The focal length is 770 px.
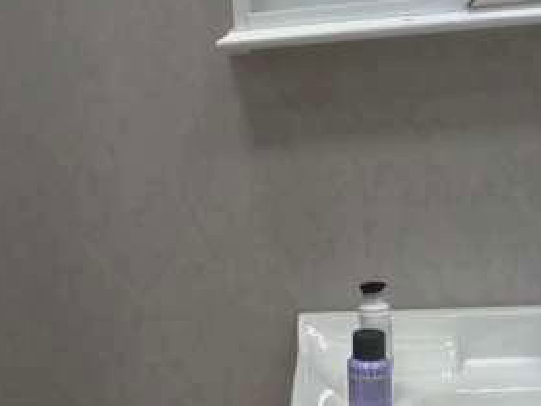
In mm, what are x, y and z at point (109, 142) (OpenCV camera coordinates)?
(-233, -86, 1094)

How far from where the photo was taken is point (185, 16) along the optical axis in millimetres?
1065

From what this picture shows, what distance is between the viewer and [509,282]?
3.568 ft

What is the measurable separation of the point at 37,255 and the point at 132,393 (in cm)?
25.7

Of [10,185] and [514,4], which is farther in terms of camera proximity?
[10,185]

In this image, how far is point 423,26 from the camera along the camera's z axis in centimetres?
93.0

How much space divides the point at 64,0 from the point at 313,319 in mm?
568

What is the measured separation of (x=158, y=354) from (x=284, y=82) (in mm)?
438

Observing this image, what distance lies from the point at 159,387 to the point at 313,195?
37.3cm

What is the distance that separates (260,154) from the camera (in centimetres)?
108.2

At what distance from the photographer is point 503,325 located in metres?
1.069

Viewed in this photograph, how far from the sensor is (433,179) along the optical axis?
107.3 centimetres

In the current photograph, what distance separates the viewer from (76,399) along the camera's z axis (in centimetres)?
115.1

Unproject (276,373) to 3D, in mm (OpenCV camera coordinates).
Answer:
(8, 254, 1127)

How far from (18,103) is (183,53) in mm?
254

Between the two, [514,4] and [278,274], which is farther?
[278,274]

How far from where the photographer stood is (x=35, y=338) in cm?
114.0

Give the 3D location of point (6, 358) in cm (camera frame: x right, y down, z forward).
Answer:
(-41.4, 24.3, 114.8)

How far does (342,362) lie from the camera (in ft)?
3.416

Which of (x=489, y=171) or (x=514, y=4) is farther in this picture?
(x=489, y=171)

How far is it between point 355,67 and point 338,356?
15.35 inches
